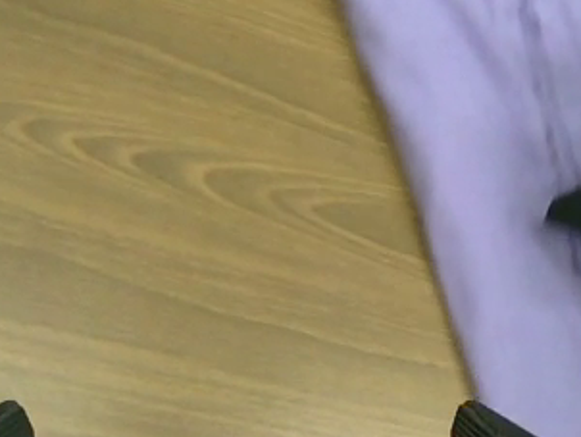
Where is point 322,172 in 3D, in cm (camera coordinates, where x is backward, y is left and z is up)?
(-39.5, -1.6, 2.3)

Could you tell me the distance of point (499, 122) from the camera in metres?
0.441

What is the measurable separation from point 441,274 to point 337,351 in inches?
2.89

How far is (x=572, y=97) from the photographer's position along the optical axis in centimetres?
46.5

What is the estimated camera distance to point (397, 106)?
42.3 cm

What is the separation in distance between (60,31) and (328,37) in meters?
0.141

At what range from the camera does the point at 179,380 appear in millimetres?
332

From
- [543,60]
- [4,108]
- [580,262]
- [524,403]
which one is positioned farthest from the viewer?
[543,60]

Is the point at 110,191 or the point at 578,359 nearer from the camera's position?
the point at 110,191

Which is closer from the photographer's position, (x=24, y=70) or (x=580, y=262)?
(x=24, y=70)

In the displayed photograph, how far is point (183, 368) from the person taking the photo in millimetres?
335

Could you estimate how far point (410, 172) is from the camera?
412 millimetres

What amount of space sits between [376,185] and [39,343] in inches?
7.42

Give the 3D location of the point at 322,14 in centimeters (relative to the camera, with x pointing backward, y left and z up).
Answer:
(-42.9, -1.7, 10.9)

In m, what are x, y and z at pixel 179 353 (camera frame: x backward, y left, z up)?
(-0.337, 0.050, -0.061)

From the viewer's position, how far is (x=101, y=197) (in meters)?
0.351

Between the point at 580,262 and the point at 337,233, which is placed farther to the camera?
the point at 580,262

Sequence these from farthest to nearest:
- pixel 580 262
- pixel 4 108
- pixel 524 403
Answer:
pixel 580 262 → pixel 524 403 → pixel 4 108

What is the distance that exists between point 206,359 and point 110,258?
0.063 meters

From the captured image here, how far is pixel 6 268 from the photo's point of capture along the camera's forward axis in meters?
0.325

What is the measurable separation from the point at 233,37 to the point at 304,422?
0.200 metres

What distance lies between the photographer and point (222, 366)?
34.1cm
